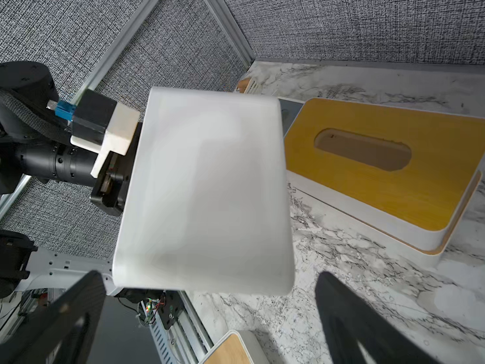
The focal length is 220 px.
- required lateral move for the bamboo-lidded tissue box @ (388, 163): right
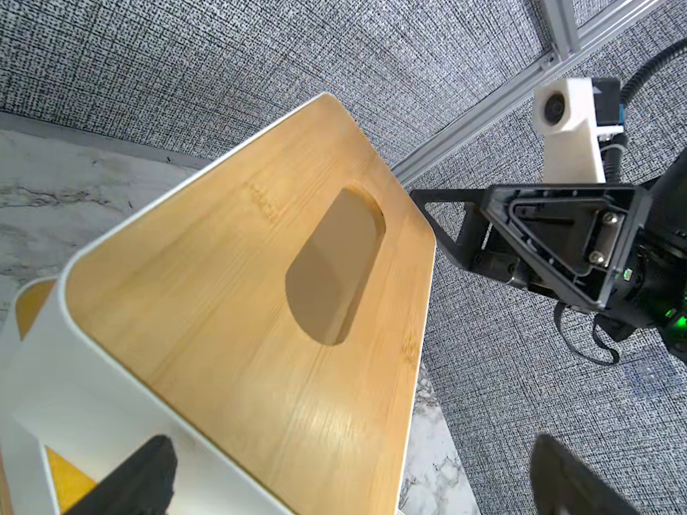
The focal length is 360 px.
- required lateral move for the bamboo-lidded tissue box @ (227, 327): left
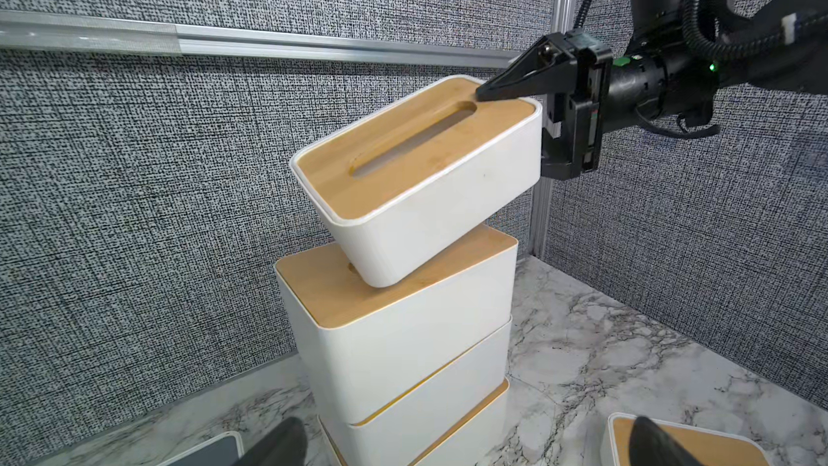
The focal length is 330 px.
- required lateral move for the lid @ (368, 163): left
